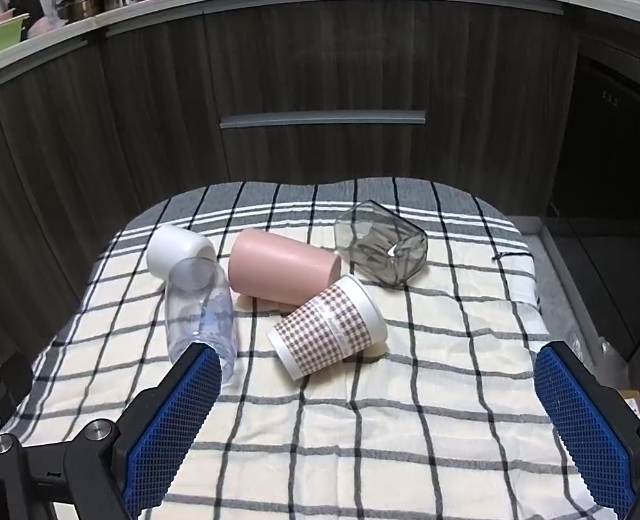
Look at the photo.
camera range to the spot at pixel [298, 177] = 46.6 in
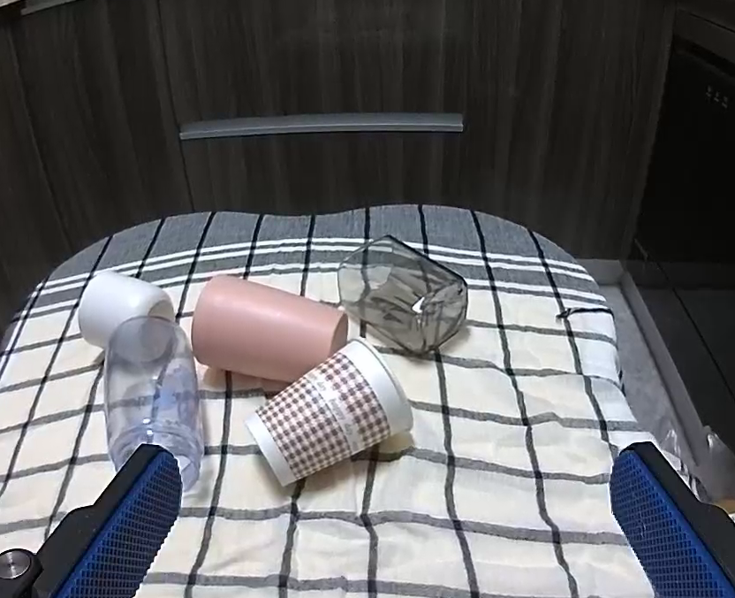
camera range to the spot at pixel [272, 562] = 11.8 in
